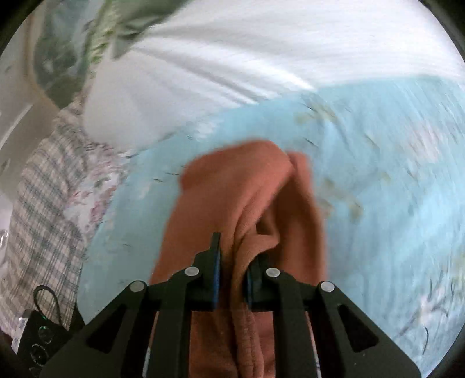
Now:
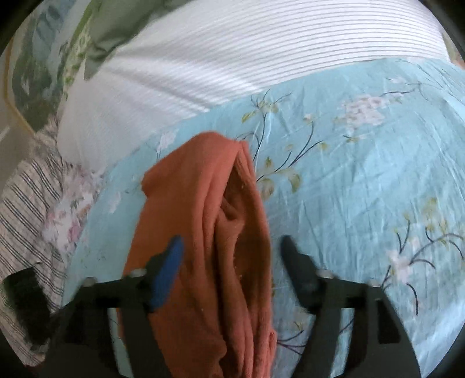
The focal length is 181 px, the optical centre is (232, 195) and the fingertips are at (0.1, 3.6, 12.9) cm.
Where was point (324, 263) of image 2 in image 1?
[366, 299]
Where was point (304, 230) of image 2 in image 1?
[354, 264]
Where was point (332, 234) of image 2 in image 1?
[379, 274]
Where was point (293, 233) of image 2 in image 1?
[343, 265]
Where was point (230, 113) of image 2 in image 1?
[279, 111]
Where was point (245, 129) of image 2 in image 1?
[298, 133]
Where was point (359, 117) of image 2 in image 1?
[419, 147]
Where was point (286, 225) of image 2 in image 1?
[338, 255]
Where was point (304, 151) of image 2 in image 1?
[363, 176]
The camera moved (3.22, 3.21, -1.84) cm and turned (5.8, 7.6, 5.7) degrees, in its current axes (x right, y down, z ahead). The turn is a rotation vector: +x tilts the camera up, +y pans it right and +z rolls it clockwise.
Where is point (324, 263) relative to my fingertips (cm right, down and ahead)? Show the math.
Same point in image 1: (366, 299)
Lens distortion: too large to triangulate
Depth ~ 12.3 cm
Right of the camera ~ 7.3 cm
Down from the camera ~ 5.4 cm
Offset = (right, down, depth) - fingertips = (7.3, 5.4, 12.3) - (0.1, 3.6, 12.9) = (7.2, 1.8, -0.6) cm
Between the fingers? no
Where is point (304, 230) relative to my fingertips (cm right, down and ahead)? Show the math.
Same point in image 1: (354, 264)
Lens distortion: too large to triangulate
Depth ~ 14.6 cm
Right of the camera ~ 6.3 cm
Down from the camera ~ 3.0 cm
Offset = (right, down, depth) - fingertips = (6.3, 3.0, 14.6) - (0.1, 3.6, 12.9) = (6.2, -0.6, 1.7) cm
Between the fingers? no
